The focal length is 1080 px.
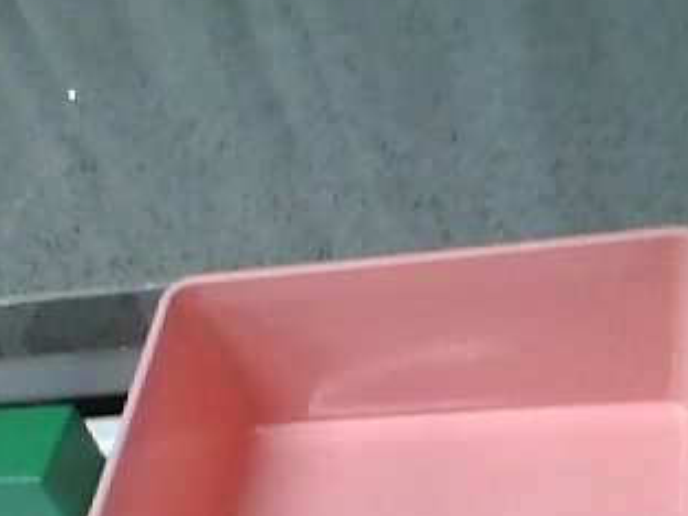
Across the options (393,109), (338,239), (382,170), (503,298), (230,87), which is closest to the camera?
(503,298)

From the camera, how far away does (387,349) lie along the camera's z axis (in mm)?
508

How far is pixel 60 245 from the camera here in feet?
1.830

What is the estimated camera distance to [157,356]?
0.469m

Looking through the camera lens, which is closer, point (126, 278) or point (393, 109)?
point (126, 278)

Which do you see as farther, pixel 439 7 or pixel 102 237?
pixel 439 7

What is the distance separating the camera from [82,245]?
0.554 m

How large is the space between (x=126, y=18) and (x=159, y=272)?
0.991 feet

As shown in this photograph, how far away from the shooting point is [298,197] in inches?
21.62

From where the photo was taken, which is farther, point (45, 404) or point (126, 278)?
point (45, 404)

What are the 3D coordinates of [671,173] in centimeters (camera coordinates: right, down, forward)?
(14.7, -3.8, 50.1)

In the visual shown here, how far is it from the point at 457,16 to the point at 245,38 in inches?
5.32

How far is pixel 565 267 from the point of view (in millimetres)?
468

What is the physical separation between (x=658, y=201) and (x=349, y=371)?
6.29 inches

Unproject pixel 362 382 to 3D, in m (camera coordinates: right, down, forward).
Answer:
(0.009, 0.061, 0.525)

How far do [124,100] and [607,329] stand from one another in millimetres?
334

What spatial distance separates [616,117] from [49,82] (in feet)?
1.196

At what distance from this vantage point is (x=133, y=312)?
525mm

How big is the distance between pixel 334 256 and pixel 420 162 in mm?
79

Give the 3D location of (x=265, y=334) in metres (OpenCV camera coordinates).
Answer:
(-0.037, 0.036, 0.509)

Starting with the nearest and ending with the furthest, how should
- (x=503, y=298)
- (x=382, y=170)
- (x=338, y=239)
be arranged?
(x=503, y=298) → (x=338, y=239) → (x=382, y=170)

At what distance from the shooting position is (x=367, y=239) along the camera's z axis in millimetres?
511

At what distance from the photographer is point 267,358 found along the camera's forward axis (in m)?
0.520
